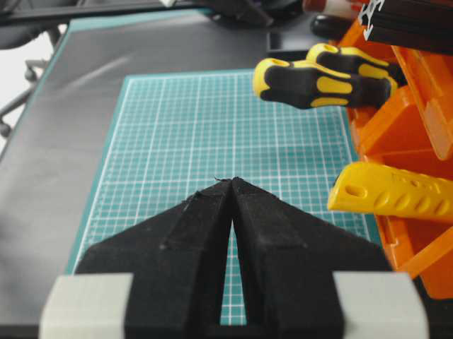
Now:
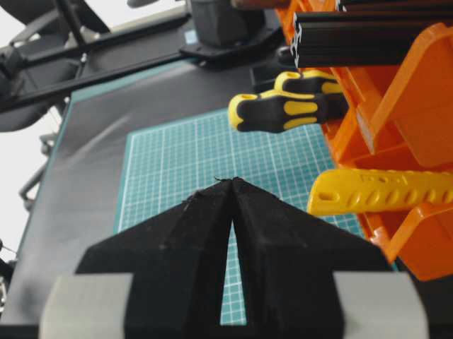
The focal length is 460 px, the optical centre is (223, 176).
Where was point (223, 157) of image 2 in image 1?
[224, 121]
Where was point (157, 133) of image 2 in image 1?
[157, 82]
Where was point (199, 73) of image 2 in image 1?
[212, 27]
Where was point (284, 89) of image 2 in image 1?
[318, 62]
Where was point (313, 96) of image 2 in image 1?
[349, 76]
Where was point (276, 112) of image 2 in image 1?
[307, 86]
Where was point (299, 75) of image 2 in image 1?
[336, 50]
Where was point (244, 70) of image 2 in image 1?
[260, 33]
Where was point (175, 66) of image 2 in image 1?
[186, 13]
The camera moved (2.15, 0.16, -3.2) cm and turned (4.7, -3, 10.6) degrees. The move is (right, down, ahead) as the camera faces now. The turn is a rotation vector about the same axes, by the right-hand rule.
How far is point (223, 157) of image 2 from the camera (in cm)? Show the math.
Same point in image 1: (224, 121)
Lens distortion: small
Without the rotation = (224, 121) rotated by (-4.7, 3, -10.6) degrees = (241, 157)
Parallax in x = 241 - 223 = 18 px
Pixels from centre = 241 - 223 = 18 px
Depth = (focal length * move right - pixels from centre * move ahead) / parallax = (460 * 2.15 - 18 * (-3.2)) / 18 = (989 - (-57.6)) / 18 = 1046.6 / 18 = 58.1 cm
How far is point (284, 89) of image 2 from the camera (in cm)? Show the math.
Same point in image 1: (318, 62)
Lens distortion: small
Without the rotation = (318, 62) rotated by (-4.7, 3, -10.6) degrees = (322, 83)
Parallax in x = 322 - 284 = 38 px
Pixels from centre = 322 - 223 = 99 px
Depth = (focal length * move right - pixels from centre * move ahead) / parallax = (460 * 2.15 - 99 * (-3.2)) / 38 = (989 - (-316.8)) / 38 = 1305.8 / 38 = 34.4 cm
